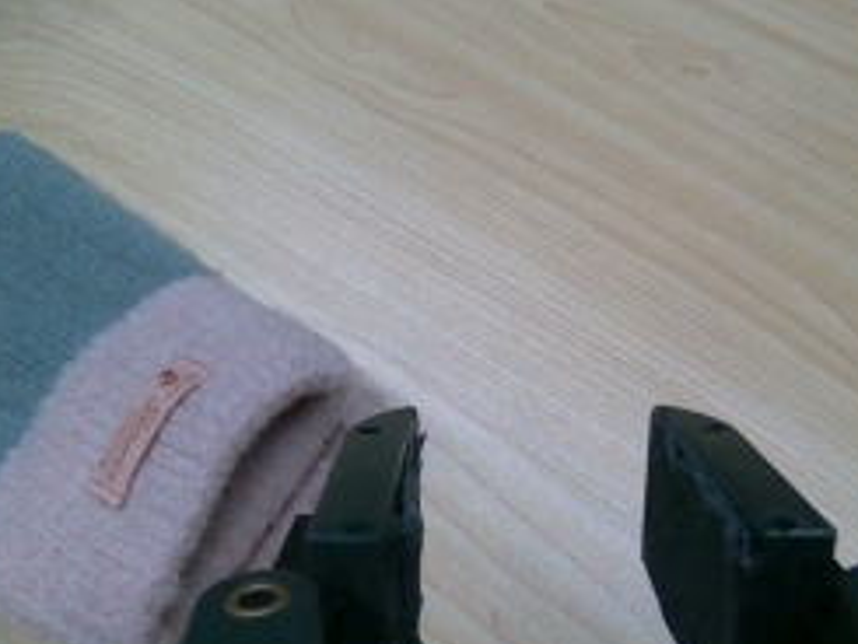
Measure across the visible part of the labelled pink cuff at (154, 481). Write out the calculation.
Real size ≈ 7.8 cm
Edges: (49, 631), (276, 311)
Apparent size = √((276 − 49)² + (631 − 311)²) = 392 px
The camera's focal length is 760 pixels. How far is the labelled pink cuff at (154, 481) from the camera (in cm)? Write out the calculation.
Depth = focal length × real size / apparent size = 760 × 7.8 / 392 = 15.1 cm
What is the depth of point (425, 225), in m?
0.229
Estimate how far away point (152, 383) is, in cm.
15.5
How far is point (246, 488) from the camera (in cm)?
16.4
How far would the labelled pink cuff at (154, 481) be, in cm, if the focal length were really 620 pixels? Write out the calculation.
Depth = focal length × real size / apparent size = 620 × 7.8 / 392 = 12.3 cm
